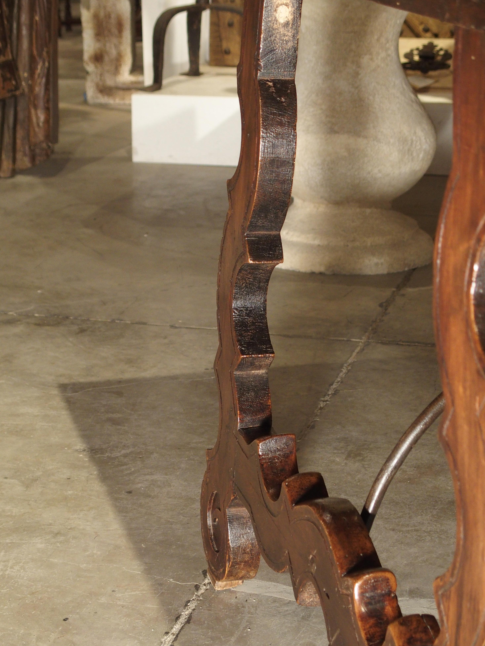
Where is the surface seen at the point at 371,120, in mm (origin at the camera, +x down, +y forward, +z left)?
(-796, 3235, -504)

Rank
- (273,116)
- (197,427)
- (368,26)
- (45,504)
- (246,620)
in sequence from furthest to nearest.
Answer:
(368,26) → (197,427) → (45,504) → (246,620) → (273,116)

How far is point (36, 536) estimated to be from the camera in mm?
1672

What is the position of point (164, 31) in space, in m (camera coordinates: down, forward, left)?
(-1.81, 5.11, 0.48)

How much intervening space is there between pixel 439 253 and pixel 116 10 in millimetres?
6446

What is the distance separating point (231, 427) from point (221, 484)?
15 centimetres

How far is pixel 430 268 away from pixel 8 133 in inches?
101

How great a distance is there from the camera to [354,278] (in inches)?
129

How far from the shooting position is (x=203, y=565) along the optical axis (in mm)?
1603

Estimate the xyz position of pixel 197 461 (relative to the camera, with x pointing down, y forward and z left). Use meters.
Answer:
(0.33, 1.96, 0.11)

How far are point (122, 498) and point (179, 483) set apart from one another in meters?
0.14

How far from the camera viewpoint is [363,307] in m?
2.95

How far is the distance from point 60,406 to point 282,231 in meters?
1.53

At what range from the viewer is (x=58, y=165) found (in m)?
4.96

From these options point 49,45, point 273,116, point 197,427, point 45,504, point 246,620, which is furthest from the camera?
point 49,45

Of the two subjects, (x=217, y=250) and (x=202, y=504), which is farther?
(x=217, y=250)

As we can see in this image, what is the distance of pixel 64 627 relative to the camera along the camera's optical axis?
4.67 feet

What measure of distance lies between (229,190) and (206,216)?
277 cm

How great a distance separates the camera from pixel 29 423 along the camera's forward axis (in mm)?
2117

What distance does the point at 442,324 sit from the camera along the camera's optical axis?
0.75 meters

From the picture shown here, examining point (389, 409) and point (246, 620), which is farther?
point (389, 409)

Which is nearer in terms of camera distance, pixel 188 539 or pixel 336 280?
pixel 188 539

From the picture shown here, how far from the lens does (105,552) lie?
64.2 inches
